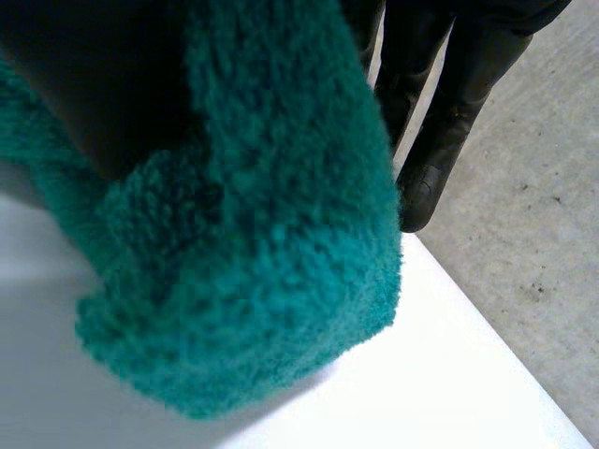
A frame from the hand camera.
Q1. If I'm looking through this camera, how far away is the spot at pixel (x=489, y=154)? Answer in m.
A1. about 0.515m

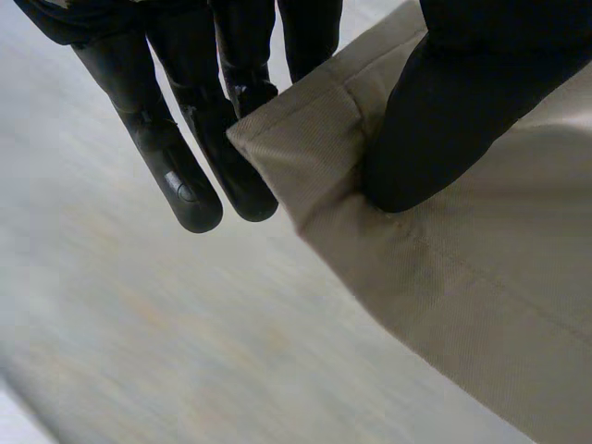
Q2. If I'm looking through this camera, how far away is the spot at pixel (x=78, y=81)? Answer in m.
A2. about 0.674m

